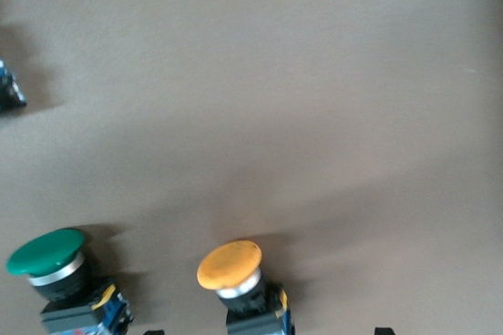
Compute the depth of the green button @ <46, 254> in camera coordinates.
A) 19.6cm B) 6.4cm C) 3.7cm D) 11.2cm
A
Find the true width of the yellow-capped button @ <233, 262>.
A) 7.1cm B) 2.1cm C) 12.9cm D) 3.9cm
D
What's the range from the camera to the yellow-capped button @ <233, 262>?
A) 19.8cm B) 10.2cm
A
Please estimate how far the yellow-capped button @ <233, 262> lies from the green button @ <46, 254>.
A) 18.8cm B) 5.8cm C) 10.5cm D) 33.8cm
C
